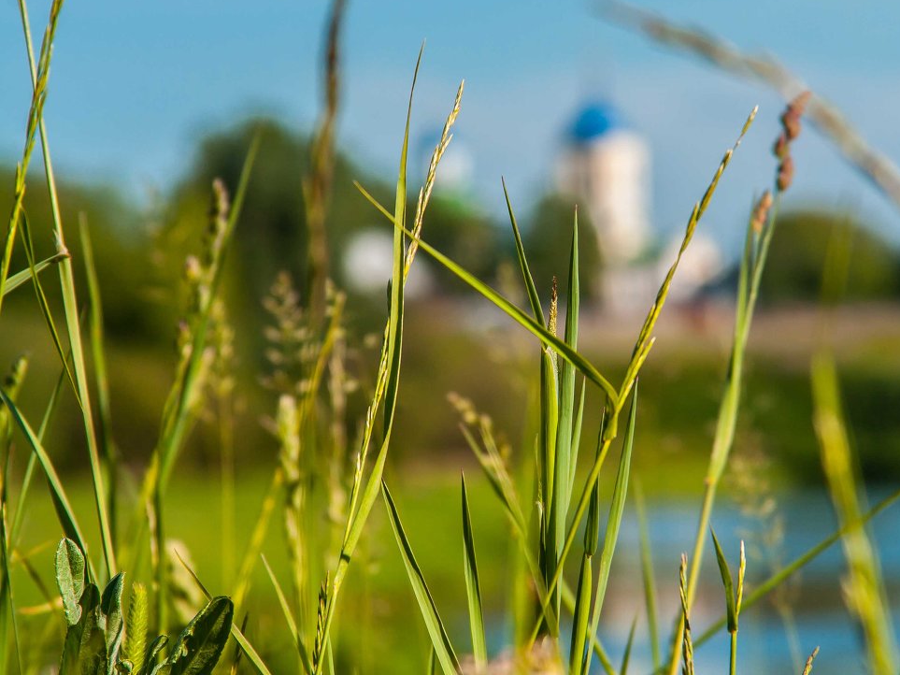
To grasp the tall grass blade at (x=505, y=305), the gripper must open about 5 millimetres.
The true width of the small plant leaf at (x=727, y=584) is 5 millimetres.
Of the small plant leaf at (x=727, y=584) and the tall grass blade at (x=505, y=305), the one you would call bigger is the tall grass blade.
